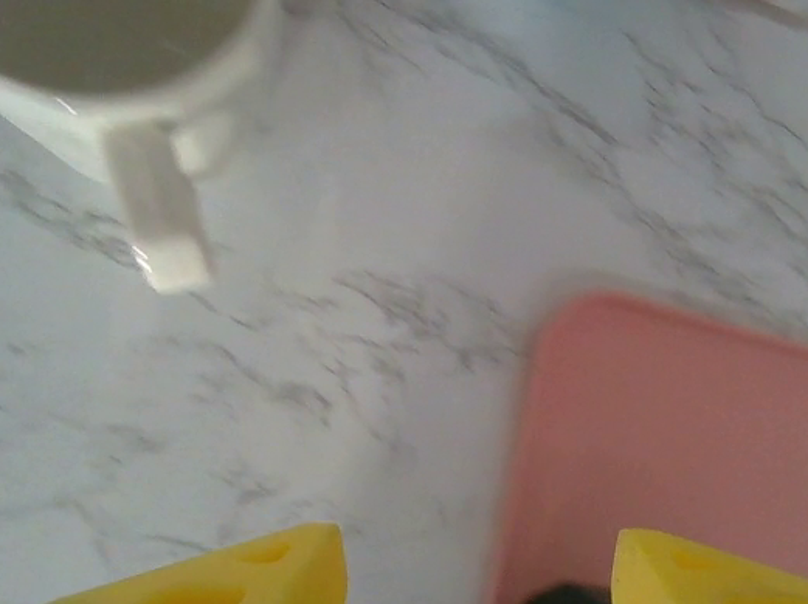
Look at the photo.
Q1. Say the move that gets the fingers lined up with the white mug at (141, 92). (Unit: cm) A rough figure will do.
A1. left by 7, then up by 6

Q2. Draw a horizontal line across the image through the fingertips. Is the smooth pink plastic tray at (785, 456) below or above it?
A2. above

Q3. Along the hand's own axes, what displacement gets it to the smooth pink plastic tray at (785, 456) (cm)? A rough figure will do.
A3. right by 16, then down by 12, then forward by 19

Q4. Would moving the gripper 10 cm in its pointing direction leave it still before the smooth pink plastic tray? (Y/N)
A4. Y

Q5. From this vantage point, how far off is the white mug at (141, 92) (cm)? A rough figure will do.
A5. 13

